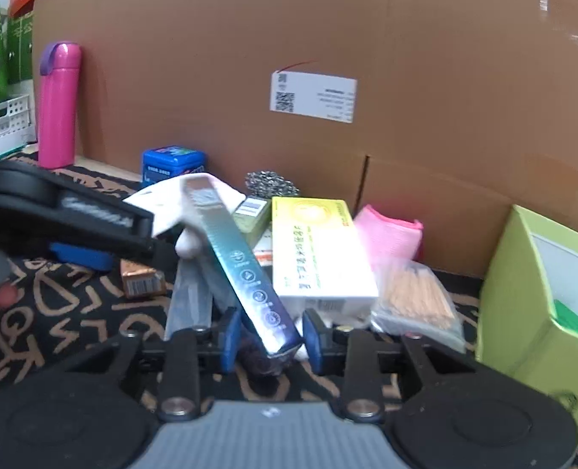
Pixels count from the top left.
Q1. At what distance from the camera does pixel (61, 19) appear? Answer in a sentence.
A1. That's 0.336 m.

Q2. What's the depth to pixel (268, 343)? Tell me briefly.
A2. Roughly 0.125 m from the viewpoint.

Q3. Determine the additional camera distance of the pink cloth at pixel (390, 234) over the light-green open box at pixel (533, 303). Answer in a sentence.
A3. Depth difference is 0.128 m.

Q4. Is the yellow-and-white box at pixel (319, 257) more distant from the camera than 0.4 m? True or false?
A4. False.

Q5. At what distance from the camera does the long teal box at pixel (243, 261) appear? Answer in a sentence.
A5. I'd say 0.154 m.

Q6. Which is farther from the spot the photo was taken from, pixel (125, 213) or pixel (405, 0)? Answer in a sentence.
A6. Pixel (405, 0) is deeper.

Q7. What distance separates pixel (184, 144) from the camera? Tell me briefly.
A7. Somewhere near 0.350 m.

